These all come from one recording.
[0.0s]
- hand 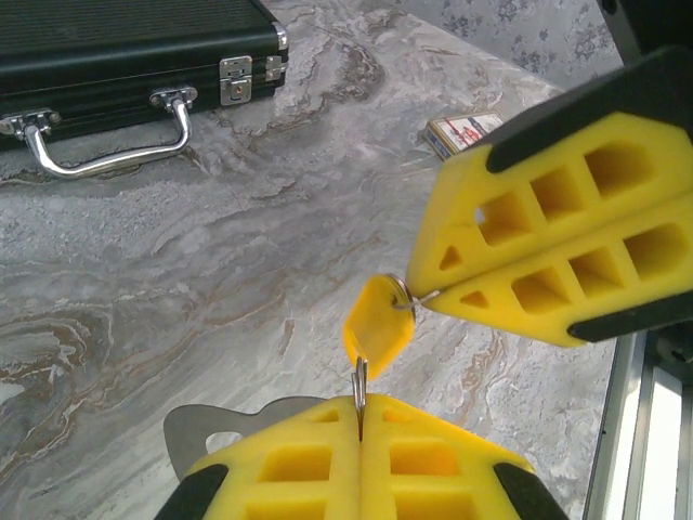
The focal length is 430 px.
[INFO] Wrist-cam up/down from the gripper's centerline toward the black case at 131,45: up
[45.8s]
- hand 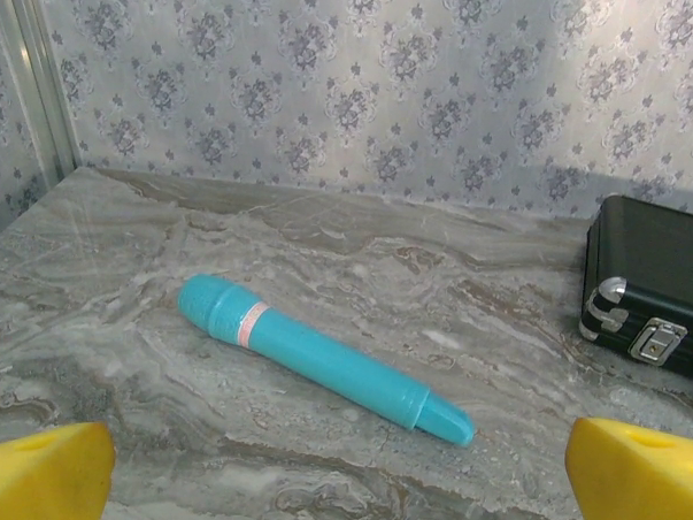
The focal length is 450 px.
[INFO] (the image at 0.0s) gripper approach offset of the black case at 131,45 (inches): 9.9
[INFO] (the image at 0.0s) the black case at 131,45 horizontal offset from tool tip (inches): left by 6.1
